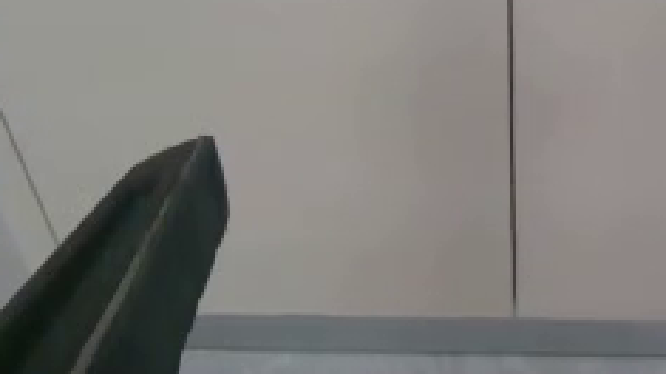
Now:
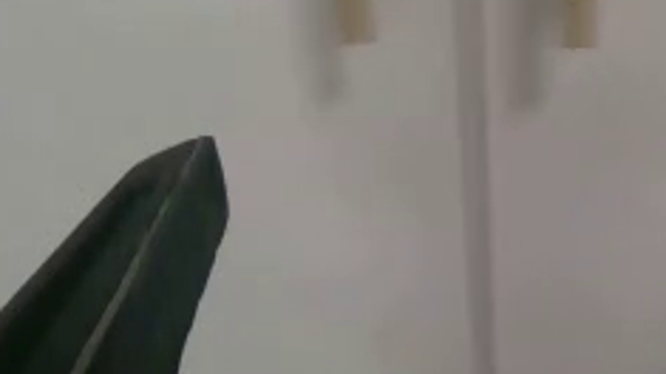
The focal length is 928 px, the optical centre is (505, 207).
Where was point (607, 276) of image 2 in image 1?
[596, 14]
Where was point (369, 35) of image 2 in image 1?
out of view
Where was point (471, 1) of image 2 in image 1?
out of view
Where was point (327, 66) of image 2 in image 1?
out of view
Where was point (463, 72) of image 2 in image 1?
out of view
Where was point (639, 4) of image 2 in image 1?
out of view
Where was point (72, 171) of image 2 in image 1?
out of view
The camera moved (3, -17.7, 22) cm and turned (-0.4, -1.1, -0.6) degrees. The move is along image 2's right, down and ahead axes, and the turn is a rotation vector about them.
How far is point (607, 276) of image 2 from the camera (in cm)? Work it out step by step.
Same point in image 1: (596, 14)
Lens distortion: small
Without the rotation = (596, 14) rotated by (0.4, 1.1, 0.6) degrees = (616, 8)
Parallax in y = 8 − 276 = -268 px
Pixels from centre = 8 − 207 = -199 px
Depth = (focal length × move down − pixels from centre × move ahead) / parallax = (928 × (-17.7) − (-199) × 22) / (-268) = (-16425.6 − (-4378)) / (-268) = -12047.6 / (-268) = 45.0 cm
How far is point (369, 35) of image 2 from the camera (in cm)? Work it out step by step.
Same point in image 1: out of view, so can't triangulate
Depth ≈ 36.4 cm
